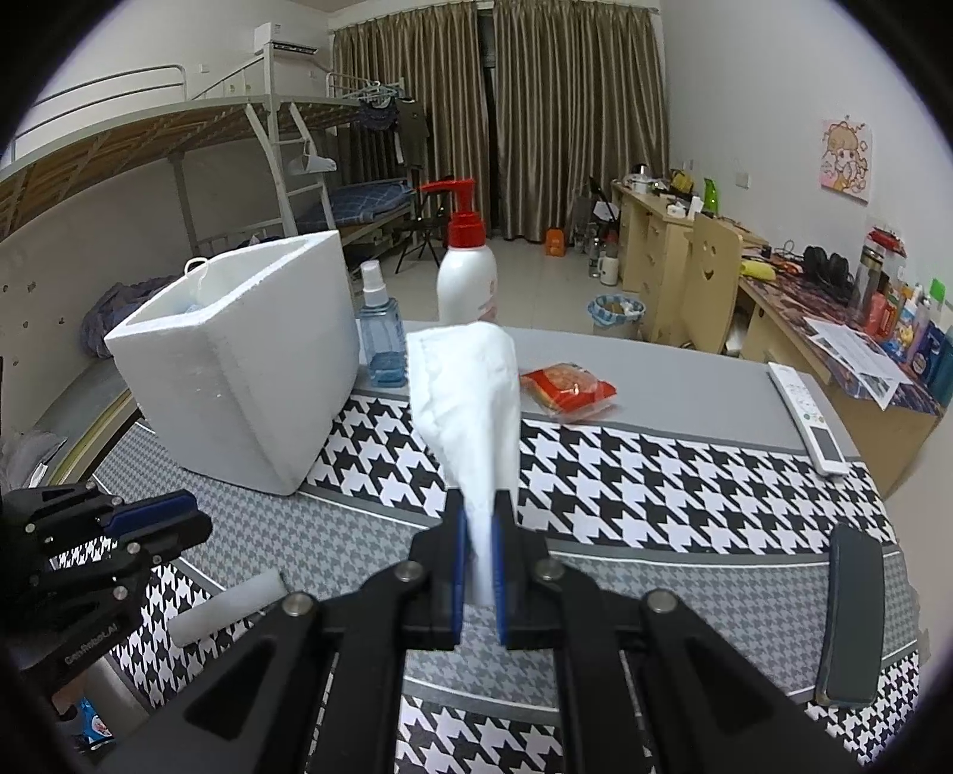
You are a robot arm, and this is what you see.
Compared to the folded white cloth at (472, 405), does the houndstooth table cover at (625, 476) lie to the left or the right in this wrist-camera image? right
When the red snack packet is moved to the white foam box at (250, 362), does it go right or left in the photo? left
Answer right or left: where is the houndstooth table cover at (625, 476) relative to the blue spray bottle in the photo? right
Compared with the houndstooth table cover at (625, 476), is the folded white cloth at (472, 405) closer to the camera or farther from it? closer
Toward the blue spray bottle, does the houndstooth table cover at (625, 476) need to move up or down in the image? up
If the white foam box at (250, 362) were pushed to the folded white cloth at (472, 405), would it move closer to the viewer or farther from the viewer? closer
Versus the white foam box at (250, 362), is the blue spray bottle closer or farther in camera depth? farther
